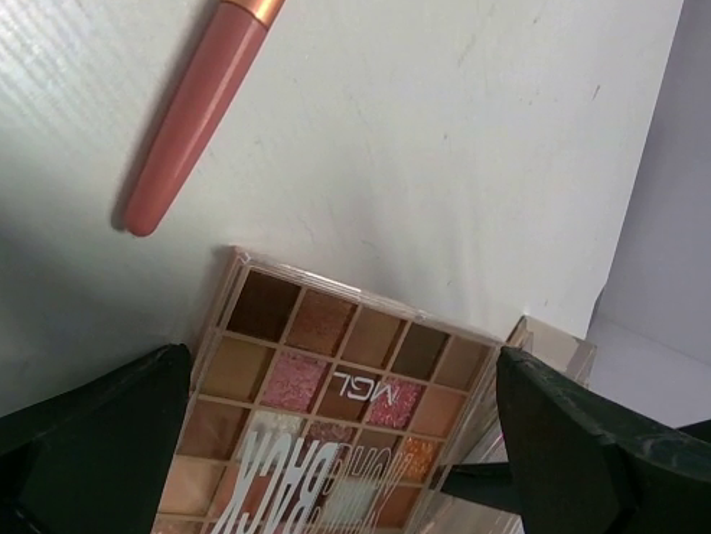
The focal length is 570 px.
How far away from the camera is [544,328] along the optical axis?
0.462 m

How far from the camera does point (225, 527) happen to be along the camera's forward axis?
16.6 cm

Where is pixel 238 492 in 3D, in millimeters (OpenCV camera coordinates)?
(-35, 67, 165)

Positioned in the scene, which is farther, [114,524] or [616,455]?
[114,524]

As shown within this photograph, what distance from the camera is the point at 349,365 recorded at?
6.68 inches

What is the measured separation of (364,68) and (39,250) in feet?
0.331

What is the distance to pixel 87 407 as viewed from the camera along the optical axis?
9.8cm

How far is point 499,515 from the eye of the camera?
497 millimetres

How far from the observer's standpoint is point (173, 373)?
0.452 feet

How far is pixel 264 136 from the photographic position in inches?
5.69

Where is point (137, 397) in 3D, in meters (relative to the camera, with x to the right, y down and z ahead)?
(-0.046, 0.027, 0.117)

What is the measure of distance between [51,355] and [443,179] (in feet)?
0.537

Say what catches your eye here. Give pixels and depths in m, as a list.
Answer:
- eyeshadow palette [326,439]: 0.174 m

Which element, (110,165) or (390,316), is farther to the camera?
(390,316)

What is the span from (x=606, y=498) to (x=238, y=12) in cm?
10.9

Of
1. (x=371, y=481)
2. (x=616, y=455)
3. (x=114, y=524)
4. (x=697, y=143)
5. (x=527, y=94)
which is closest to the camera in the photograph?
(x=616, y=455)

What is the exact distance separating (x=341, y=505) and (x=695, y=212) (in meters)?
0.617

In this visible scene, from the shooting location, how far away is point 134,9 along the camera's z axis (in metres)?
0.105
